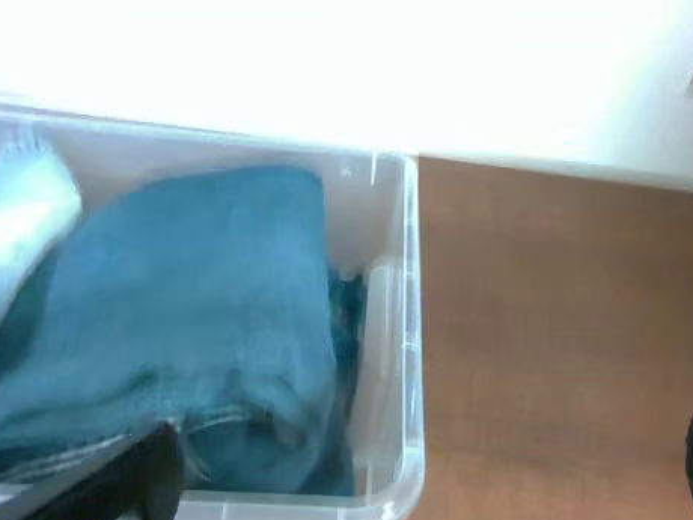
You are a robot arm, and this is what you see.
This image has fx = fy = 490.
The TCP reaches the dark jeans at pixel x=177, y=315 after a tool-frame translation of 12 centimeters to the left, 5 centimeters down and 14 centimeters forward.
